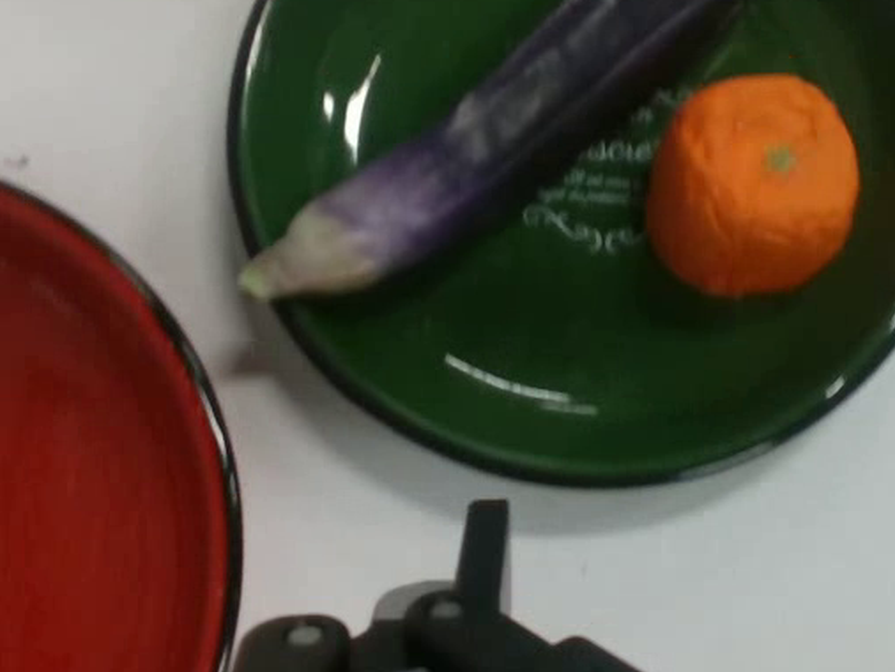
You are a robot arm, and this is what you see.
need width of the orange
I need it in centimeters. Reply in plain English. About 5.9 cm across.
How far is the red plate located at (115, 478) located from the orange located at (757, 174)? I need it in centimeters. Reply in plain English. approx 20.9 cm
